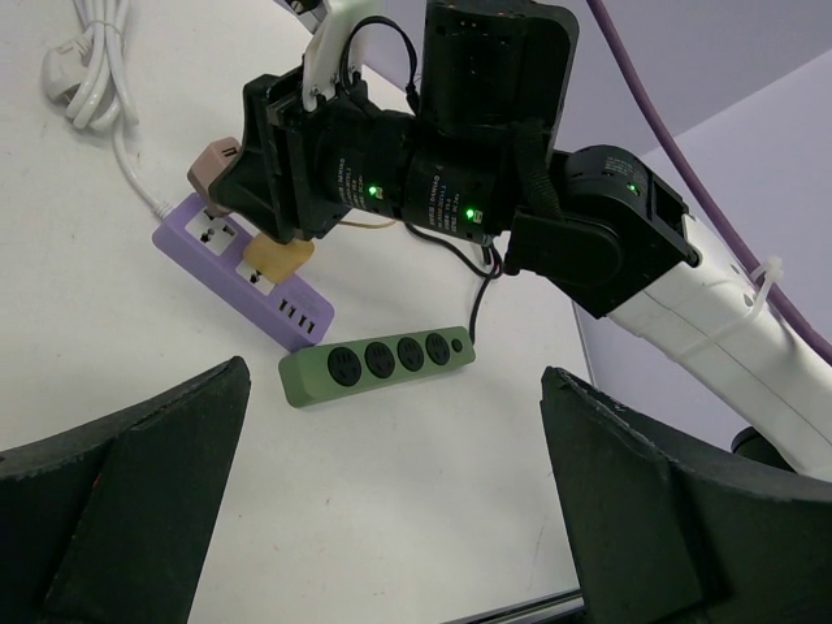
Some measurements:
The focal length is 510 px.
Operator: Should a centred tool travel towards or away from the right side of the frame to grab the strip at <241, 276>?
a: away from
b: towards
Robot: a
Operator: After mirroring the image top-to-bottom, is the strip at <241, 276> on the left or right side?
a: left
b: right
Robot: a
